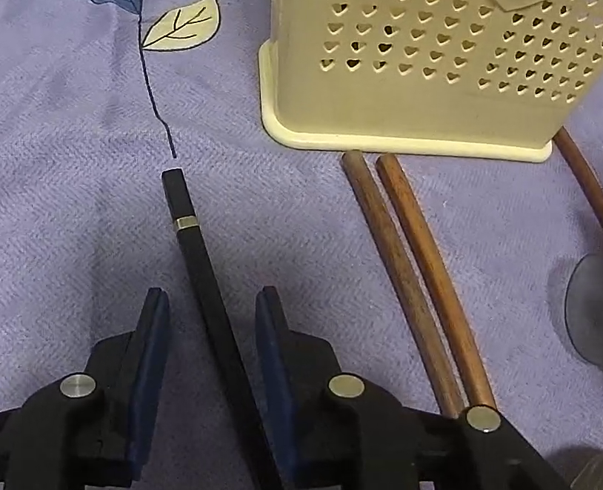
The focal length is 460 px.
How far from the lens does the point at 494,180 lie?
0.566 feet

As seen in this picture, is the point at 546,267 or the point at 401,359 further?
the point at 546,267

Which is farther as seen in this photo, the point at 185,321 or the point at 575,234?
the point at 575,234

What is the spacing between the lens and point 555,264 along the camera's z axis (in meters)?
0.159

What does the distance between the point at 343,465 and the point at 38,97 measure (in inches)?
6.61

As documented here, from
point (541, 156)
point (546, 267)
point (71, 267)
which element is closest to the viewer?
point (71, 267)

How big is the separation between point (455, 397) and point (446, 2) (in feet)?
0.369

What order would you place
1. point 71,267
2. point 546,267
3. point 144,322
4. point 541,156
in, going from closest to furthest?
point 144,322 < point 71,267 < point 546,267 < point 541,156

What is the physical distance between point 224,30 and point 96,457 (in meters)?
0.182

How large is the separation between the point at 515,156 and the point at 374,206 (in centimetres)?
7.6

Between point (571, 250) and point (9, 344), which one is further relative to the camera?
point (571, 250)

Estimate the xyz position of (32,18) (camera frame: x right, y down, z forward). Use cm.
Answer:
(-13.0, -11.0, 17.4)

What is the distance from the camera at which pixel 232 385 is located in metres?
0.120

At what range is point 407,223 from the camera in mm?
152

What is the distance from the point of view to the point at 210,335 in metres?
0.124

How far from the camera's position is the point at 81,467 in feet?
0.205

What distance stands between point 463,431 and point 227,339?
0.237 ft

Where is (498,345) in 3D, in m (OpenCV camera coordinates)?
(0.066, 0.034, 0.140)

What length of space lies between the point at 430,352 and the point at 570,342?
0.189 feet

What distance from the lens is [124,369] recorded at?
8.5 centimetres

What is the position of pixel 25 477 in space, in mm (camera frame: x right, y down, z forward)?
(-38, 36, 52)

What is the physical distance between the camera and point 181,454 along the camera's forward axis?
10.9 cm

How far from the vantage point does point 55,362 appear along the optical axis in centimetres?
11.2
